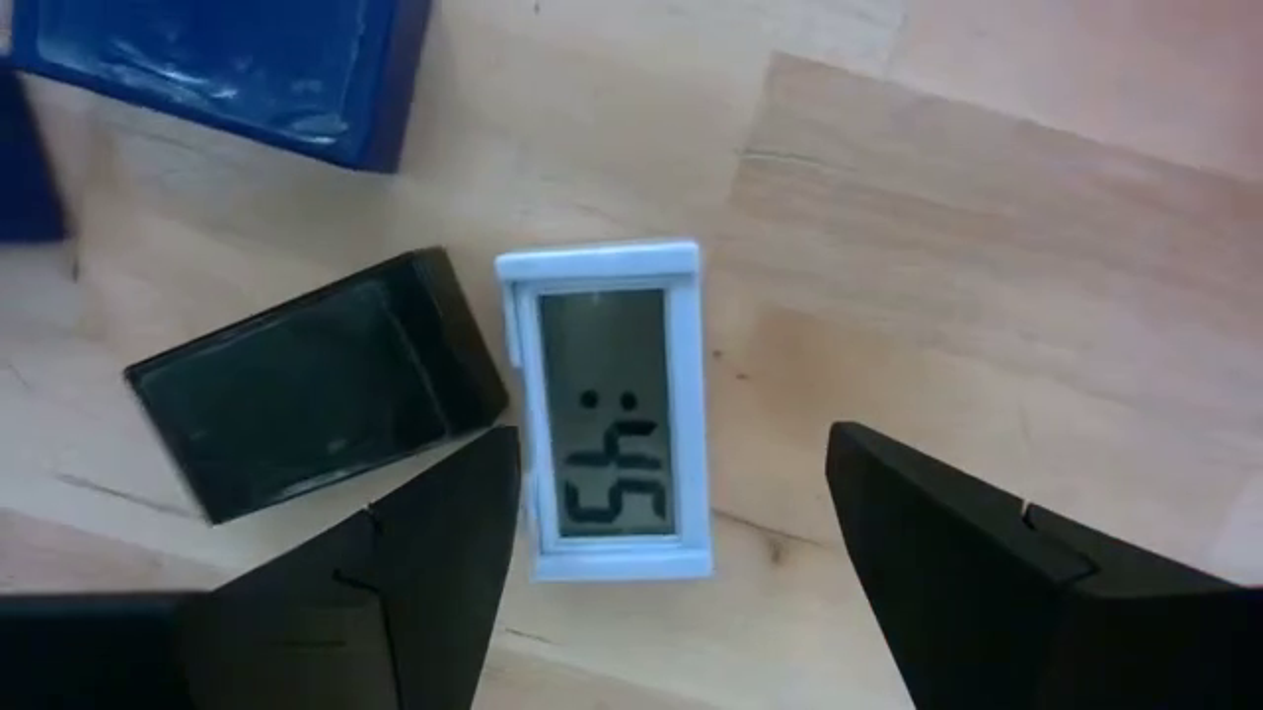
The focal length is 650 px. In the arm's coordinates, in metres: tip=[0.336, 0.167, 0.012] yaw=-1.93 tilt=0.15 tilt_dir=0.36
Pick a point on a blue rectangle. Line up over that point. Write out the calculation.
Blue rectangle: pixel (227, 70)
Spot straight below the gripper: (691, 445)
Offset right in the image ~ -0.076 m
Offset up in the image ~ 0.064 m
Image right, in the arm's axes = (cos(yaw), sin(yaw)) = (cos(-1.93), sin(-1.93)) = (-0.352, -0.936)
Image up, in the arm's axes = (-sin(yaw), cos(yaw)) = (0.936, -0.352)
Move = offset right * image right + offset up * image up = -0.076 * (-0.352, -0.936) + 0.064 * (0.936, -0.352) = (0.087, 0.049) m
Goal = tip + move = (0.336, 0.167) + (0.087, 0.049) = (0.423, 0.216) m
Length of the move = sqrt(0.087**2 + 0.049**2) = 0.100 m
Lined up already (within 0.02 m)? 0.100 >= 0.02, so no
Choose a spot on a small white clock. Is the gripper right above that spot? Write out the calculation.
Small white clock: pixel (602, 411)
Spot straight below the gripper: (691, 445)
Offset right in the image ~ -0.016 m
Offset up in the image ~ 0.007 m
Image right, in the arm's axes = (cos(yaw), sin(yaw)) = (cos(-1.93), sin(-1.93)) = (-0.352, -0.936)
Image up, in the arm's axes = (-sin(yaw), cos(yaw)) = (0.936, -0.352)
Move = offset right * image right + offset up * image up = -0.016 * (-0.352, -0.936) + 0.007 * (0.936, -0.352) = (0.012, 0.013) m
Goal = tip + move = (0.336, 0.167) + (0.012, 0.013) = (0.348, 0.180) m
Length of the move = sqrt(0.012**2 + 0.013**2) = 0.018 m
Lined up (within 0.02 m)? 0.018 < 0.02, so yes
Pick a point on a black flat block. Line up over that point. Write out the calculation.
Black flat block: pixel (297, 405)
Spot straight below the gripper: (691, 445)
Offset right in the image ~ -0.072 m
Offset up in the image ~ 0.007 m
Image right, in the arm's axes = (cos(yaw), sin(yaw)) = (cos(-1.93), sin(-1.93)) = (-0.352, -0.936)
Image up, in the arm's axes = (-sin(yaw), cos(yaw)) = (0.936, -0.352)
Move = offset right * image right + offset up * image up = -0.072 * (-0.352, -0.936) + 0.007 * (0.936, -0.352) = (0.032, 0.065) m
Goal = tip + move = (0.336, 0.167) + (0.032, 0.065) = (0.368, 0.232) m
Length of the move = sqrt(0.032**2 + 0.065**2) = 0.072 m
Lined up already (within 0.02 m)? 0.072 >= 0.02, so no
